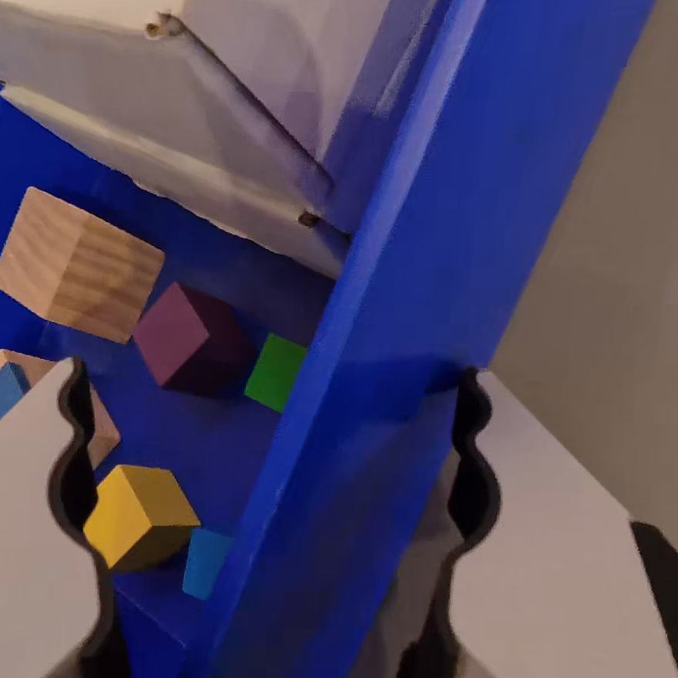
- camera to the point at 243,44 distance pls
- I'd say 10.1 cm.
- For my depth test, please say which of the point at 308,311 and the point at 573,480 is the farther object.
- The point at 308,311.
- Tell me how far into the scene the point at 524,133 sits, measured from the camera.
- About 12.7 cm from the camera.
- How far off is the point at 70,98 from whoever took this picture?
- Depth: 15.6 cm.
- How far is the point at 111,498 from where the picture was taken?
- Approximately 19.2 cm.
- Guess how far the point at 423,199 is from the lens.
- About 10.1 cm from the camera.
